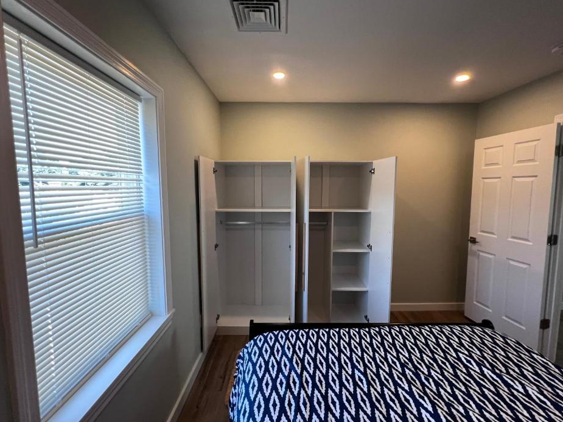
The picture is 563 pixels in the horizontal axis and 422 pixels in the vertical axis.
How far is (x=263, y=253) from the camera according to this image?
2833 millimetres

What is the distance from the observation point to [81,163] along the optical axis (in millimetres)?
995

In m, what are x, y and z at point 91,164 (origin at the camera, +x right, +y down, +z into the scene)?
(-0.85, -0.21, 1.05)

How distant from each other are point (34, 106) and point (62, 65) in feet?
0.76

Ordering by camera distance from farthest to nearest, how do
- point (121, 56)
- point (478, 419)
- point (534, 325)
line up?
point (534, 325) > point (121, 56) > point (478, 419)

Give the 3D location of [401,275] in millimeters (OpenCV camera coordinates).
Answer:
(1503, 807, 2932)

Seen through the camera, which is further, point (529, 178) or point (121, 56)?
point (529, 178)

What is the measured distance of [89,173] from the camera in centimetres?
104

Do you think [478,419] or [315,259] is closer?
[478,419]

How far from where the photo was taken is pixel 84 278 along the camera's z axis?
3.27 ft

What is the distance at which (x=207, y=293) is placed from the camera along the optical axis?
2.18 metres

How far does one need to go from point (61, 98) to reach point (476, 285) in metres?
3.71

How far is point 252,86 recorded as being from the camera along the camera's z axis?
2304 mm

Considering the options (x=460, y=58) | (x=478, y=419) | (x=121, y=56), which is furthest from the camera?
(x=460, y=58)

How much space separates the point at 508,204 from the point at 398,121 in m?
1.38

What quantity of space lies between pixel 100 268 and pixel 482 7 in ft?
7.76

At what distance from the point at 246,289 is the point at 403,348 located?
1942 millimetres

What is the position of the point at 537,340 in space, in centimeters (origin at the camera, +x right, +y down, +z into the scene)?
(225, 113, 206)

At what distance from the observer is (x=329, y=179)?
279 centimetres

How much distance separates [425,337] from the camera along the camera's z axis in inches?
54.5

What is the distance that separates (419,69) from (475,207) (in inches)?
66.3

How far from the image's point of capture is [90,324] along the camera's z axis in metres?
1.04

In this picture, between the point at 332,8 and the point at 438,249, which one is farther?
the point at 438,249
